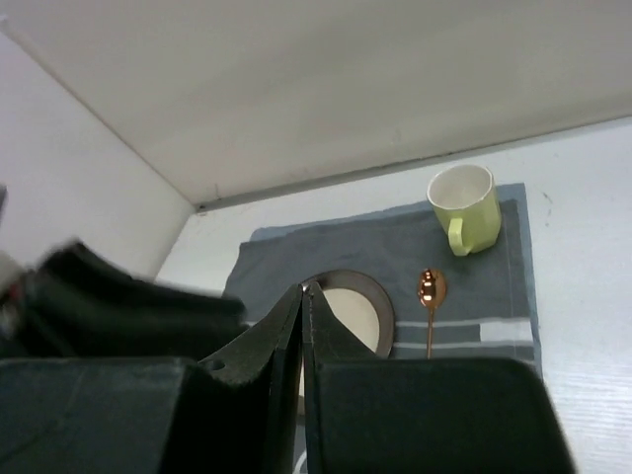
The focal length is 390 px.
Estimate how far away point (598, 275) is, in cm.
45.4
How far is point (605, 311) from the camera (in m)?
0.426
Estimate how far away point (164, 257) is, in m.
0.995
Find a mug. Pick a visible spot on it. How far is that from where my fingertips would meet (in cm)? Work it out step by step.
Where the fingertips would meet: at (304, 290), depth ~ 14.9 cm
Mug: at (461, 193), depth ~ 51.7 cm
Ahead = object depth - fingertip depth = 51.7 - 14.9 = 36.8 cm
Right of the fingertips ~ 19.6 cm
Down from the fingertips ~ -8.2 cm
Distance = sqrt(ahead**2 + right**2 + down**2) = sqrt(36.8**2 + 19.6**2 + (-8.2)**2) = 42.5 cm
